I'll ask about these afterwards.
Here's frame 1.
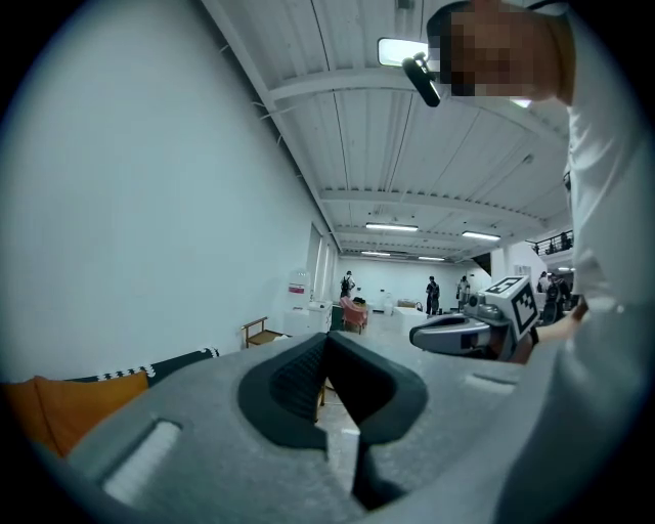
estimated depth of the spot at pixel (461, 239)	3.7 m
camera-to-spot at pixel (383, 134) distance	1.4 m
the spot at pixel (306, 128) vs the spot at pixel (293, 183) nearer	The spot at pixel (306, 128)
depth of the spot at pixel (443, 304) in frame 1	4.4 m
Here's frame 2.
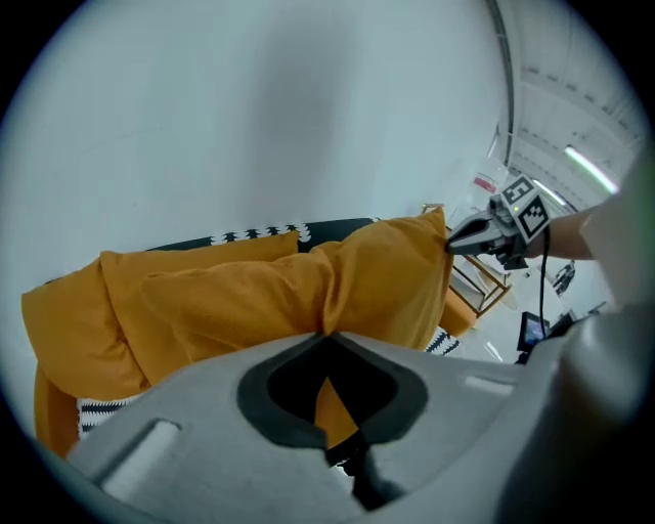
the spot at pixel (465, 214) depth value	1.0 m
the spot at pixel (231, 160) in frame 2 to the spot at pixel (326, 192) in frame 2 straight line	0.3 m
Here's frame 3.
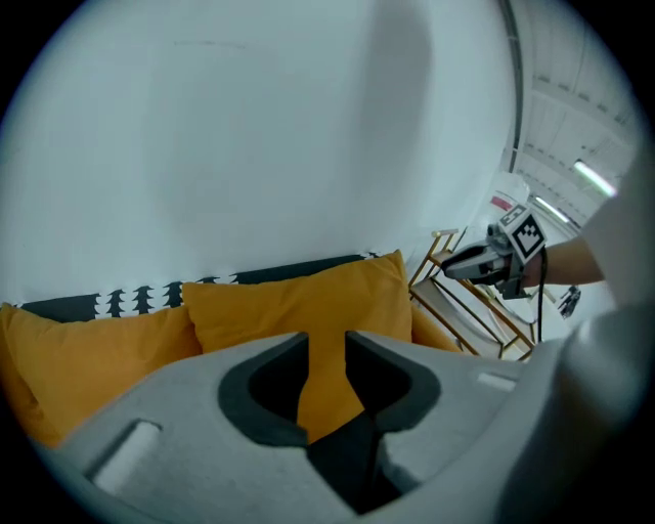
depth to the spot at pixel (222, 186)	0.2 m
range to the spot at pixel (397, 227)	0.5 m
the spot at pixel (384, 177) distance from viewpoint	0.4 m
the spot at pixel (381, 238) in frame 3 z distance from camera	0.5 m
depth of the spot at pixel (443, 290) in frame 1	4.5 m
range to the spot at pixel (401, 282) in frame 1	4.8 m
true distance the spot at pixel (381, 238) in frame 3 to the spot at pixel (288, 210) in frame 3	0.4 m
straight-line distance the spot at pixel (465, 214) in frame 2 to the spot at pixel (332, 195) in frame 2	1.2 m
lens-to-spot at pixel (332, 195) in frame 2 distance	0.5 m
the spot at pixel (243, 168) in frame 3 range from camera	0.2 m
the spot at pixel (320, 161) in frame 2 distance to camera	0.4 m
